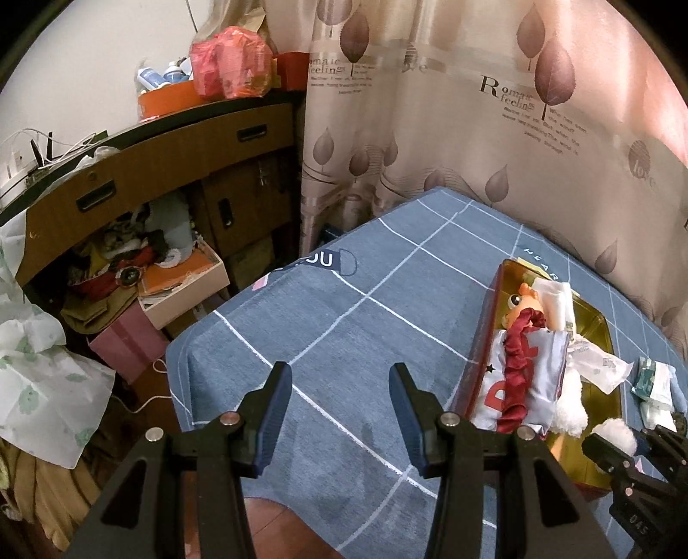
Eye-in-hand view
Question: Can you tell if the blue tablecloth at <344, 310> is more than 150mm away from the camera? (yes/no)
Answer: yes

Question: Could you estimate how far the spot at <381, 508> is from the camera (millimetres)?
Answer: approx. 130mm

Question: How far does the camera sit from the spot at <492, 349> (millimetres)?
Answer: approx. 195mm

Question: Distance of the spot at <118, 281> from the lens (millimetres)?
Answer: approx. 564mm

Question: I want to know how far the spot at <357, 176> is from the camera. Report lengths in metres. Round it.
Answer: approx. 0.68m

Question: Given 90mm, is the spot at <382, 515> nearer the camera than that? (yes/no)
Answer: no

